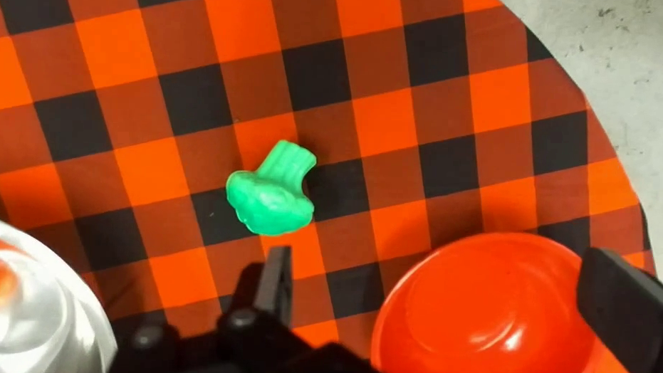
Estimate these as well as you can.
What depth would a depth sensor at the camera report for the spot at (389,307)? Relative to the camera, the spot at (389,307) sits at a depth of 34.1 cm.
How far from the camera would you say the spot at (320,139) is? From where the picture was taken, the spot at (320,139) is about 36.3 cm away.
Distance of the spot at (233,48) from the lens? The spot at (233,48) is at a depth of 34.5 cm.
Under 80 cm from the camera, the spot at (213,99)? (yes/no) Yes.
